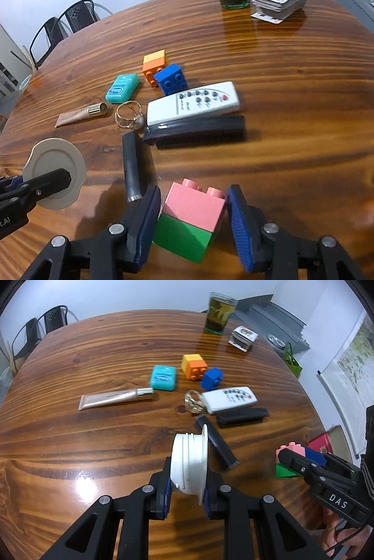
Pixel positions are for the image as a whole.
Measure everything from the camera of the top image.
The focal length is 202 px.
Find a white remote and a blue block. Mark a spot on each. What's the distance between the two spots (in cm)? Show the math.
White remote: pixel (193, 103), depth ≈ 21.7 cm
Blue block: pixel (171, 79), depth ≈ 23.3 cm
Gap across the image ≈ 4.3 cm
Depth gap = 23.3 - 21.7 = 1.6 cm
Total distance = sqrt(gap across the image^2 + depth gap^2) = sqrt(4.3^2 + 1.6^2) = 4.6 cm
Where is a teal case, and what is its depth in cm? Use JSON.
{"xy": [122, 88], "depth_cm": 26.7}
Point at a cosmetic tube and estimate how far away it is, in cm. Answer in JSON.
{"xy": [82, 115], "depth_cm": 27.3}
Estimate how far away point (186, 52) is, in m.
0.300
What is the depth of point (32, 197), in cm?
11.4
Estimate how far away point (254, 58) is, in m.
0.254
